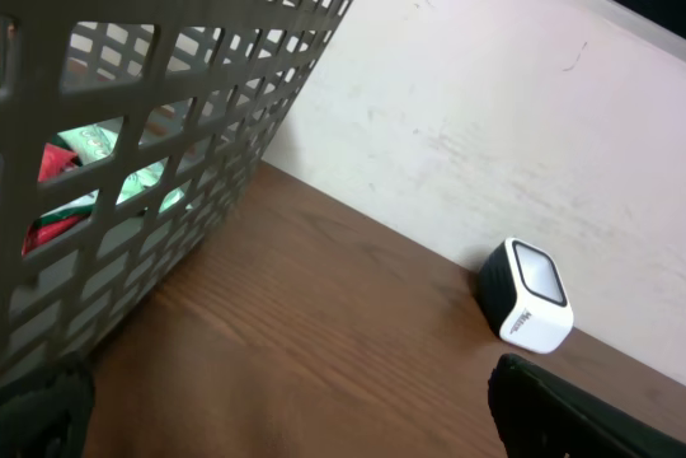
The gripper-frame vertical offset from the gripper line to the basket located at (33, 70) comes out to 0.066 meters up.
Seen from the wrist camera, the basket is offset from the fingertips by 0.042 meters to the left.
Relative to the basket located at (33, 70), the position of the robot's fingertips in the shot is lower.
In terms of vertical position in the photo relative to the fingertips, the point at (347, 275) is further up.
